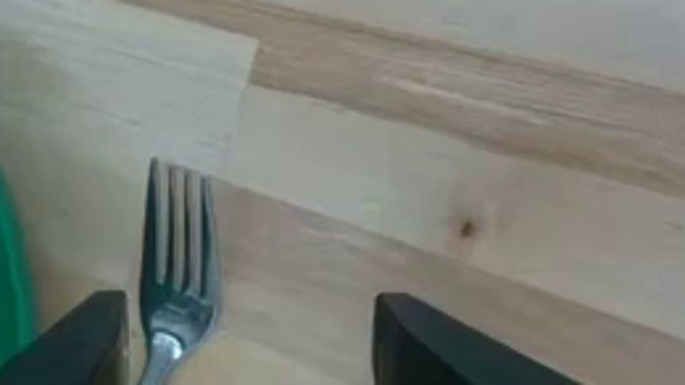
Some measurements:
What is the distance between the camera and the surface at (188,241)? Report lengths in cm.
around 26.4 cm
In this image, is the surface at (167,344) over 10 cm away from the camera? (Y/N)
Y
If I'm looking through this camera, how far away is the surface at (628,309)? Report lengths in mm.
around 238 mm
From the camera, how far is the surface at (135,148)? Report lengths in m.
around 0.269 m
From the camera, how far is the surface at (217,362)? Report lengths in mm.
around 264 mm
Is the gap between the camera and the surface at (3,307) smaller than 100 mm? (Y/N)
N
